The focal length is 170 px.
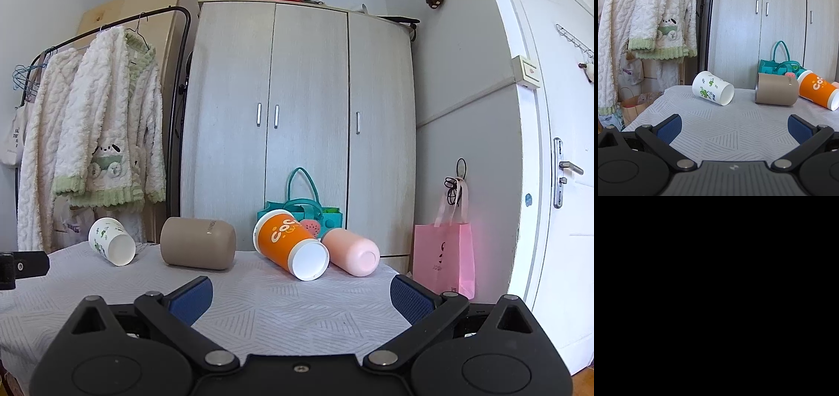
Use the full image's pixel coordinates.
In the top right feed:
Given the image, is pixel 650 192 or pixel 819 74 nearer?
pixel 650 192

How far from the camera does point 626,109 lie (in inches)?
35.19

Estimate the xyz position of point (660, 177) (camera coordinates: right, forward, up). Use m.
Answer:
(-0.022, 0.054, -0.030)

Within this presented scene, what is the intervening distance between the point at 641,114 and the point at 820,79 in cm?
45.8

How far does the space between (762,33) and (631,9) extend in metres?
0.847

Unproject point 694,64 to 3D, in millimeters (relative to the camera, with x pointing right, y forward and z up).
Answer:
(-205, 1341, 272)

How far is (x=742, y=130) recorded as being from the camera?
27.9 cm

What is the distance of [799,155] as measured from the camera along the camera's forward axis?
6.5 centimetres

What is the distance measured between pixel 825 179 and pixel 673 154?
0.064 metres

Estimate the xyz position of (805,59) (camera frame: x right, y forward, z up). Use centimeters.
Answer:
(64.6, 109.3, 27.2)

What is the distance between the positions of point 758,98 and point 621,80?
4.201 feet

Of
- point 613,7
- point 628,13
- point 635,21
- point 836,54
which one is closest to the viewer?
point 635,21

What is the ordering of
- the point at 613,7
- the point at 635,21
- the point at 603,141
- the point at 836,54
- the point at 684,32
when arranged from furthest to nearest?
the point at 836,54 > the point at 684,32 > the point at 613,7 > the point at 635,21 > the point at 603,141

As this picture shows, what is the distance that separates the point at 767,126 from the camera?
0.291 m

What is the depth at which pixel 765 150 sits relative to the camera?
0.724 feet

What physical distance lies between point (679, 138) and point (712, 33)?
92.6 cm

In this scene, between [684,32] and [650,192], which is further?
[684,32]

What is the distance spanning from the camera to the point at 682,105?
0.364 m

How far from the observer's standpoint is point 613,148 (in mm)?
67

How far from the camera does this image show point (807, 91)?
428 millimetres

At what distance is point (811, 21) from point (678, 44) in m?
0.970

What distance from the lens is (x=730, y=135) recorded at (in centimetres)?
26.1

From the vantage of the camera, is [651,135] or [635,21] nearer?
[651,135]
